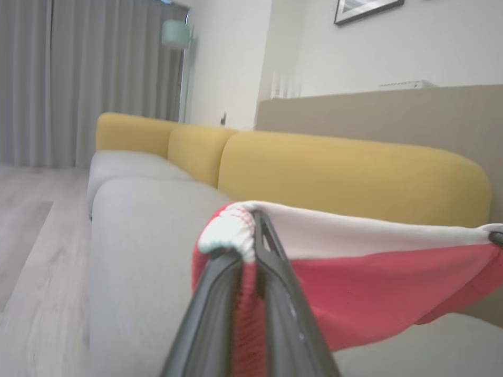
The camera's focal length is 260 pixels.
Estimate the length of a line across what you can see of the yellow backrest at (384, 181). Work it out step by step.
Physical span ≈ 112.5 cm
Opposite edges: (221, 163), (490, 193)
Span in the image = √((490 - 221)² + (193 - 163)²) = 271 px
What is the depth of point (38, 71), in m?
2.59
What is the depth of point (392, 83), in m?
1.16
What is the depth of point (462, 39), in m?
0.92
